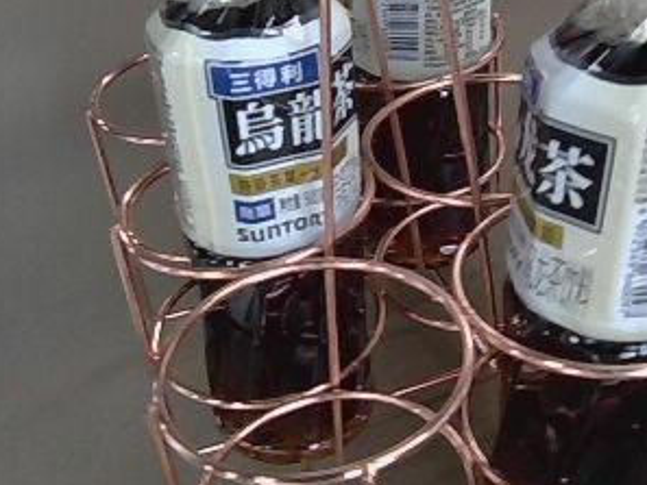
3D distance between the point at <266, 177> and the point at <55, 48>: 65.1 cm
farther one between the point at <266, 177> and the point at <55, 48>: the point at <55, 48>
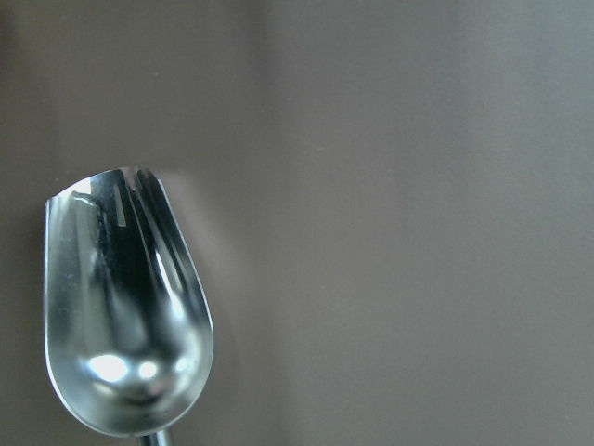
3D distance between the point at <450, 271> and the point at <412, 422>: 9.9 cm
